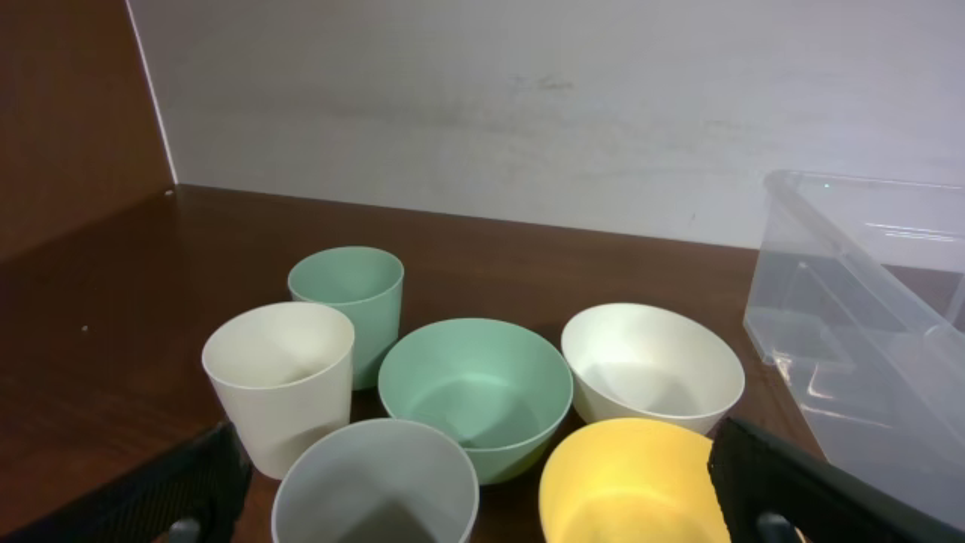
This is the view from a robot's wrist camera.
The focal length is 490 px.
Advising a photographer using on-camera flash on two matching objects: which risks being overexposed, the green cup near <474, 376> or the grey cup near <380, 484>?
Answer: The grey cup
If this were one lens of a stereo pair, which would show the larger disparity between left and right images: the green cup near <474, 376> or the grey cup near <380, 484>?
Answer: The grey cup
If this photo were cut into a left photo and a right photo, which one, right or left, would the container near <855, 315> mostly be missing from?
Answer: Left
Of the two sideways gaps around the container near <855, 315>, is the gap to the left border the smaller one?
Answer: No
